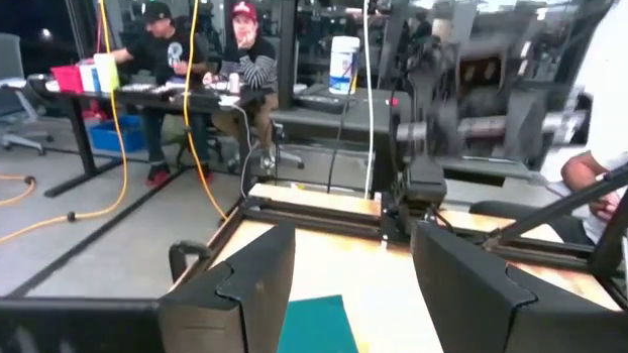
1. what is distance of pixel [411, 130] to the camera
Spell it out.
thirty-seven centimetres
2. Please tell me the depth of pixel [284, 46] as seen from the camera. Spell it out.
one hundred four centimetres
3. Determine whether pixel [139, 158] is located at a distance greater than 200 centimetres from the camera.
yes
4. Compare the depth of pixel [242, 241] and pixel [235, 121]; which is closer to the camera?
pixel [242, 241]
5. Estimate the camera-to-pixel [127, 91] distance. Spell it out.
two hundred two centimetres
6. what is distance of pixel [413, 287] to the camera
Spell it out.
fifty-seven centimetres
